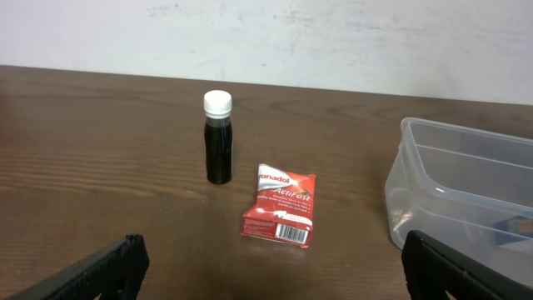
* **closest to fingertips between the container located at <475, 167> and the white cap located at <217, 98>:** white cap
